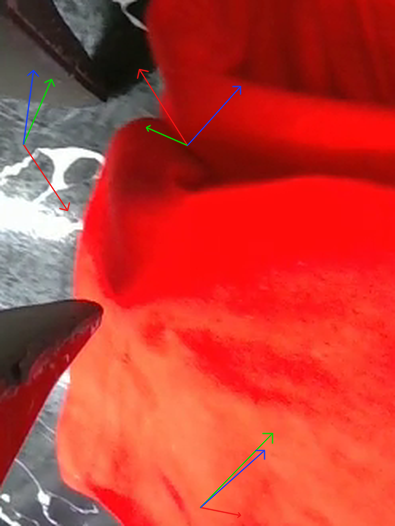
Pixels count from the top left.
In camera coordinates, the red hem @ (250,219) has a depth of 0.118 m.
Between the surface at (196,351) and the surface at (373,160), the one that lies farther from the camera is the surface at (196,351).
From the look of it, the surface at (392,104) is 0.110 m from the camera.
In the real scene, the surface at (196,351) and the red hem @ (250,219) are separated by 0.049 m, point to point.
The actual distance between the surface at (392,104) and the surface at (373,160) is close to 0.014 m.
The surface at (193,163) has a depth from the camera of 0.124 m.
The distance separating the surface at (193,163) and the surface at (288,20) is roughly 0.033 m.
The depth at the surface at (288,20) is 0.110 m.
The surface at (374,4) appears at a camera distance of 0.102 m.
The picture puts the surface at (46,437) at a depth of 0.226 m.
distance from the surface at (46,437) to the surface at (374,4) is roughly 0.183 m
